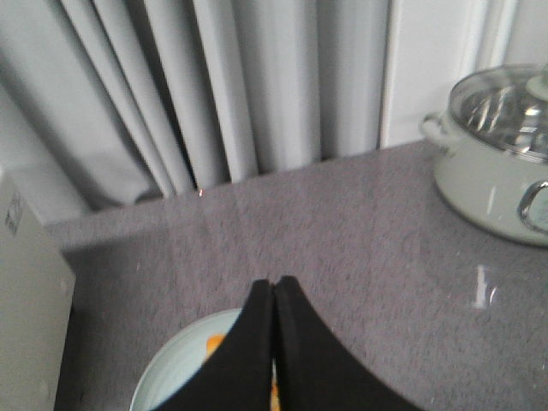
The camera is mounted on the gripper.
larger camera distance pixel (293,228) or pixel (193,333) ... pixel (293,228)
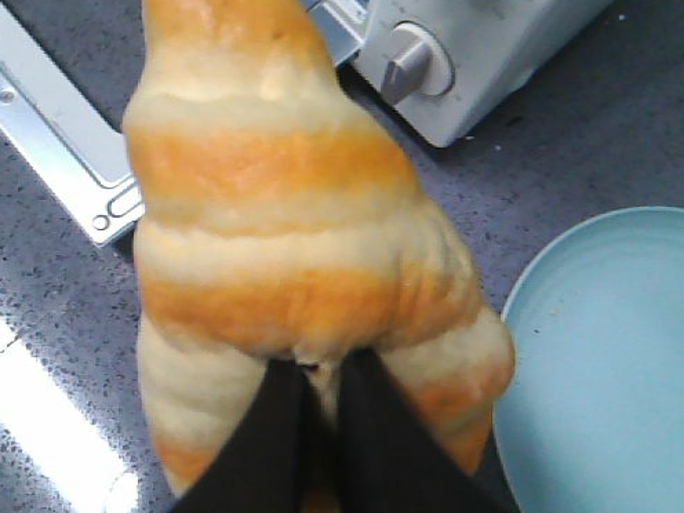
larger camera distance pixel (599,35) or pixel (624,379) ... pixel (599,35)
